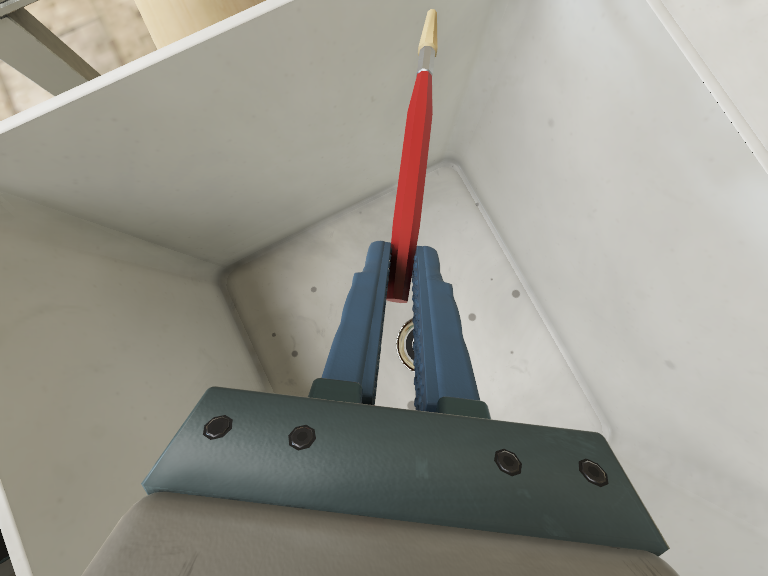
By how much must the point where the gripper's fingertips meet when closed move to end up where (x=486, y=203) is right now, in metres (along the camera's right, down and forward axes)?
(0.153, -0.118, 0.324)

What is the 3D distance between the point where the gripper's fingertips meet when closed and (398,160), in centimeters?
32.7

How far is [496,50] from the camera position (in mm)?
323

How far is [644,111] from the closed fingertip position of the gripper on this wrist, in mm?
227

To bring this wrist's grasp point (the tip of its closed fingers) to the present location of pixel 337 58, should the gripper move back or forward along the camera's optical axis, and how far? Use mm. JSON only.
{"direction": "forward", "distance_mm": 89}

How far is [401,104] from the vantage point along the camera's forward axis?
34.3 cm

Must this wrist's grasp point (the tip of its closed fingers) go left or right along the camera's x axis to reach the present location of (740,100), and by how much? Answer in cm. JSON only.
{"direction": "right", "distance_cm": 21.1}

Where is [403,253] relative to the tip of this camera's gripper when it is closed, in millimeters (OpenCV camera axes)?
(0, -2, -7)

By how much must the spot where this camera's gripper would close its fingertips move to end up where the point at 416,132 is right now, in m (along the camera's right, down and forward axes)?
(0.008, -0.071, 0.006)

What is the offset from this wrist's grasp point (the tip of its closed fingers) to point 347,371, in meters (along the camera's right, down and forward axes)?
(-0.020, 0.039, -0.085)

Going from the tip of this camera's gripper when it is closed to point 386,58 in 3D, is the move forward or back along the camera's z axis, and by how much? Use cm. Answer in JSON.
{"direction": "forward", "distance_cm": 11.2}

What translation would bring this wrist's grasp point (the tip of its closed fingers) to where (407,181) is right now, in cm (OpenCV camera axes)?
(0.3, -4.1, 0.0)

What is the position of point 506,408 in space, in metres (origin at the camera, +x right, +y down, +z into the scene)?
(0.186, 0.183, 0.468)

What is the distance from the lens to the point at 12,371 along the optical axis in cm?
19.8

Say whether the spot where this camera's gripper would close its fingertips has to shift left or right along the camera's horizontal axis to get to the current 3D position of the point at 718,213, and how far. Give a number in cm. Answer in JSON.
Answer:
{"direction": "right", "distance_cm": 22.6}

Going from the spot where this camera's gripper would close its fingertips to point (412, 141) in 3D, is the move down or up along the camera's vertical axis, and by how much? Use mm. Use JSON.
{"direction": "up", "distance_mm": 65}

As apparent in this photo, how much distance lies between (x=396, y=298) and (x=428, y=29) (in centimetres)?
17.0

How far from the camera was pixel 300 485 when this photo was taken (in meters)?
0.048
